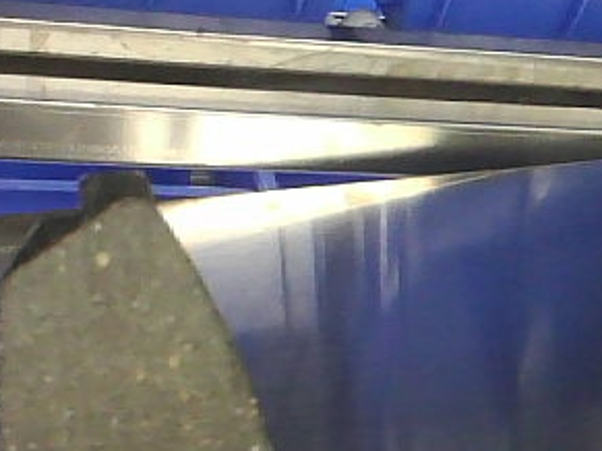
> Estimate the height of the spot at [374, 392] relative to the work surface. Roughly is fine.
roughly 0.00 metres
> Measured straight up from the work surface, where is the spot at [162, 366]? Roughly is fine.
roughly 0.28 metres
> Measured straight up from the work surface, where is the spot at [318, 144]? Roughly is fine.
roughly 0.02 metres
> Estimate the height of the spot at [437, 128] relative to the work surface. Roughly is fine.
roughly 0.02 metres
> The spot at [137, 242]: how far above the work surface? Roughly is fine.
roughly 0.29 metres
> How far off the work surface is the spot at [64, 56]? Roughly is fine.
roughly 0.07 metres
